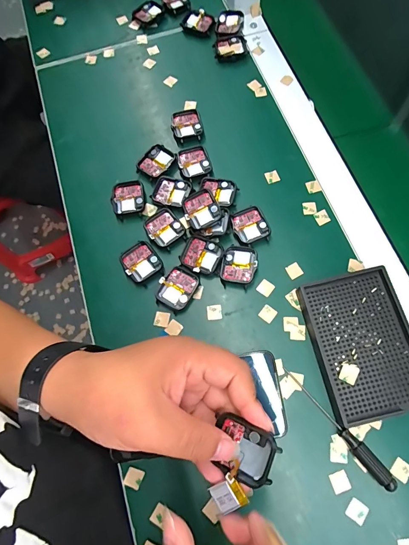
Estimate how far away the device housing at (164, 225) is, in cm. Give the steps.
Edge pixels: (153, 215), (174, 242)
Physical size ≈ 3.9 cm
Apparent size = √((174 - 153)² + (242 - 215)²) = 34 px
Focal length ≈ 330 px
Depth = focal length · physical size / apparent size = 330 · 3.9 / 34 = 37.9 cm
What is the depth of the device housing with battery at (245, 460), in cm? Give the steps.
Edge pixels: (232, 413), (222, 515)
Physical size ≈ 6.7 cm
Apparent size = √((232 - 222)² + (515 - 413)²) = 102 px
Depth = focal length · physical size / apparent size = 330 · 6.7 / 102 = 21.7 cm
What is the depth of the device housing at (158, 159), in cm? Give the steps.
Edge pixels: (166, 148), (145, 175)
Physical size ≈ 4.3 cm
Apparent size = √((166 - 145)² + (175 - 148)²) = 34 px
Depth = focal length · physical size / apparent size = 330 · 4.3 / 34 = 41.7 cm
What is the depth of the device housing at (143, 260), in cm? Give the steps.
Edge pixels: (126, 275), (156, 253)
Physical size ≈ 4.1 cm
Apparent size = √((156 - 126)² + (275 - 253)²) = 37 px
Depth = focal length · physical size / apparent size = 330 · 4.1 / 37 = 36.6 cm
